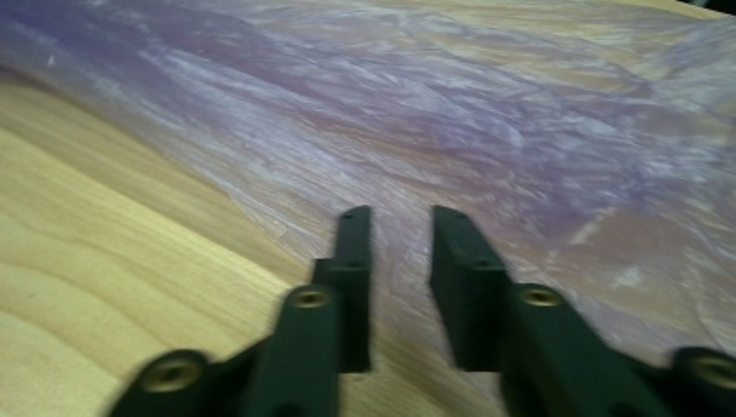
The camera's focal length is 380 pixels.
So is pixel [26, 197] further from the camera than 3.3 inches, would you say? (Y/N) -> Y.
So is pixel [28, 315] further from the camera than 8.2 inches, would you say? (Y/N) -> N.
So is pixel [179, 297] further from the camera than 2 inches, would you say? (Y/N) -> Y.
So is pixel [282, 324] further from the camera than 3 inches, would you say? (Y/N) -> N.
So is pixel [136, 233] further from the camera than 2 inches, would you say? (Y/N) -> Y.
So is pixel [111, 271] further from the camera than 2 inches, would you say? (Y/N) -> Y.
